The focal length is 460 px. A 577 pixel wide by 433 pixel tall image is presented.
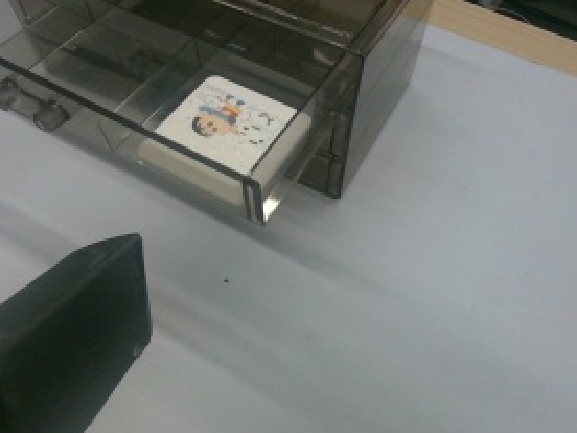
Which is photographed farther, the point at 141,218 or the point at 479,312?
the point at 141,218

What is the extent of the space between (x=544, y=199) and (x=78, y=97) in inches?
10.50

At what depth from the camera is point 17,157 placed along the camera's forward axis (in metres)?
0.295

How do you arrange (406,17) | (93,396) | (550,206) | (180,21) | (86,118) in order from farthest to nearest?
1. (550,206)
2. (180,21)
3. (406,17)
4. (86,118)
5. (93,396)

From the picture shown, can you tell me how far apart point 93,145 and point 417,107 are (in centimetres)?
22.3

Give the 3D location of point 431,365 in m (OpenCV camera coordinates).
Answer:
(0.072, 0.074, 0.221)

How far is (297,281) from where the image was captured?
0.811 feet

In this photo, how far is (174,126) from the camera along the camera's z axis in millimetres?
208

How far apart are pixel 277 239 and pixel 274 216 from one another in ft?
0.053

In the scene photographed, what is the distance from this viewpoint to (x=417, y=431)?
7.99 inches

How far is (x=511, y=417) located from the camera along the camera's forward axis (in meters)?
0.206

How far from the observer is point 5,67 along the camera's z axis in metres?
0.202

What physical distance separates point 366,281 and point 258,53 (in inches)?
5.29

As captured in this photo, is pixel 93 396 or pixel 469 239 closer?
pixel 93 396

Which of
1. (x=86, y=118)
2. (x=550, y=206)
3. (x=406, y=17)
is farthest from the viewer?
(x=550, y=206)

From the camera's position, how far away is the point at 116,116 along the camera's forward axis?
186 mm

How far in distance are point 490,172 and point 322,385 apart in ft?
0.583

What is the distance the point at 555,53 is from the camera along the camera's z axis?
397mm

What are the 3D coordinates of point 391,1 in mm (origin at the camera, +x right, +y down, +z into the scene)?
(51, -105, 218)

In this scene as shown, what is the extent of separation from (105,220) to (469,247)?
21.1 cm

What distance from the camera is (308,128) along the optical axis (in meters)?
0.197

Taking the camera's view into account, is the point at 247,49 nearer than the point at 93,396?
No

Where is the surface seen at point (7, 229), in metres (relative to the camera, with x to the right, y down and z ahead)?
(-0.156, 0.007, 0.265)
